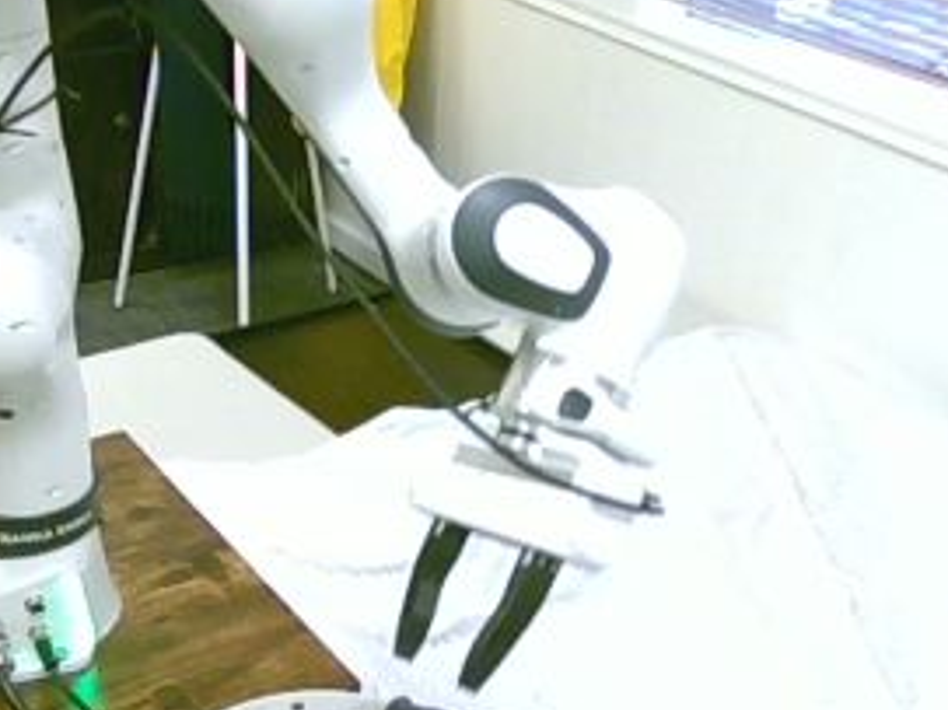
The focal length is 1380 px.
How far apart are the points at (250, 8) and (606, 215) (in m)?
0.269
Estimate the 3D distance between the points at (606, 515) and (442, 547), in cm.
14.9
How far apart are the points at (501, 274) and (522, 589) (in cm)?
20.6
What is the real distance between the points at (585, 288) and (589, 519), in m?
0.159
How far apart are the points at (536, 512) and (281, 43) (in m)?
0.343
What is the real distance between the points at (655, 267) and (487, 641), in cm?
28.0
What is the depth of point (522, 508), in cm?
91.7
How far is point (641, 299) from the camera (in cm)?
94.5
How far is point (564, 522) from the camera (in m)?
0.881
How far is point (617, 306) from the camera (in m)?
0.939
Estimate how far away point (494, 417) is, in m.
0.986
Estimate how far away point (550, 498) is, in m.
0.902
